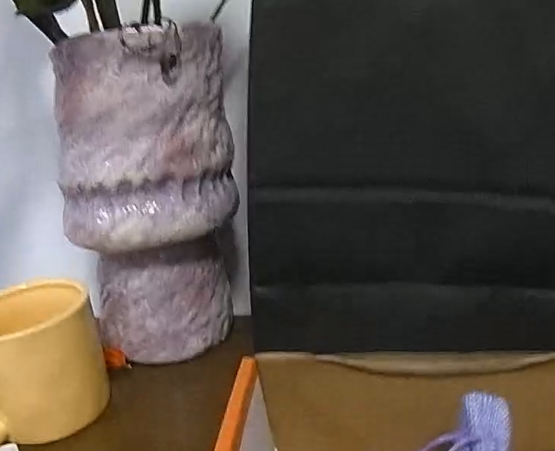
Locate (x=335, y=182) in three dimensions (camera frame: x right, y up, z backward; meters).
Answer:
(0.035, 0.027, -0.358)

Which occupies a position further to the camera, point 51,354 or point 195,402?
point 195,402

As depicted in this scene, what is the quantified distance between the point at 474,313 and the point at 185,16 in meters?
0.327

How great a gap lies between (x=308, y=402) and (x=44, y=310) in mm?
222

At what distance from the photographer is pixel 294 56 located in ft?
1.129

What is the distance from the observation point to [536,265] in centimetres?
34.7

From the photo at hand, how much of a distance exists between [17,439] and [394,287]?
268 mm

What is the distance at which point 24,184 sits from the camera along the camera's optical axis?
20.71 inches

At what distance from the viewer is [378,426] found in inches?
10.58

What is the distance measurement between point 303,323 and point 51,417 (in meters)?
0.177

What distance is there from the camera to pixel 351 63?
0.341 m

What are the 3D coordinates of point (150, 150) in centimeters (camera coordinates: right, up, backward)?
(-8.2, 5.0, -36.5)

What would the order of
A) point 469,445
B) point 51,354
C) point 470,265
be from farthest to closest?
point 470,265 > point 51,354 > point 469,445

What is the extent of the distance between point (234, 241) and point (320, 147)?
14.0 centimetres

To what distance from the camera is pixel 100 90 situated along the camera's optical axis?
1.164 ft

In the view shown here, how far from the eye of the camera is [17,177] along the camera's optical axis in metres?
0.525

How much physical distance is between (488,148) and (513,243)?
0.212 ft

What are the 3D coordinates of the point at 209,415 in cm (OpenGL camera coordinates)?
(-4.6, -11.7, -34.8)

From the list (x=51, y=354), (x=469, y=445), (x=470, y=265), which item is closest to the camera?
(x=469, y=445)

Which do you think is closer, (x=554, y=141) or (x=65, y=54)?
(x=554, y=141)

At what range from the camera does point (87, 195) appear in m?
0.378

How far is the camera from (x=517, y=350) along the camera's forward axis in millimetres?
360
